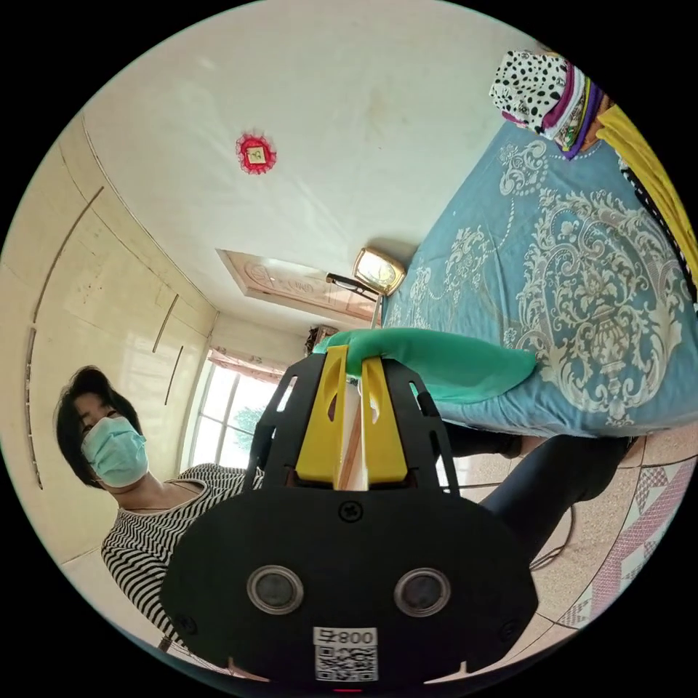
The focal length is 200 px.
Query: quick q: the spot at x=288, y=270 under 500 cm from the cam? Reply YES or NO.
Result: YES
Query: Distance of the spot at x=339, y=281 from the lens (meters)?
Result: approx. 1.977 m
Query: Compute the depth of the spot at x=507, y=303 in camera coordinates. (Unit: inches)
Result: approx. 17.0 in
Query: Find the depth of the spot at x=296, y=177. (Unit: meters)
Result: approx. 0.938 m
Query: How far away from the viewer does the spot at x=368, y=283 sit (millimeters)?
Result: approx. 1758 mm
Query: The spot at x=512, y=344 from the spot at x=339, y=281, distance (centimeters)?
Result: approx. 180.9 cm
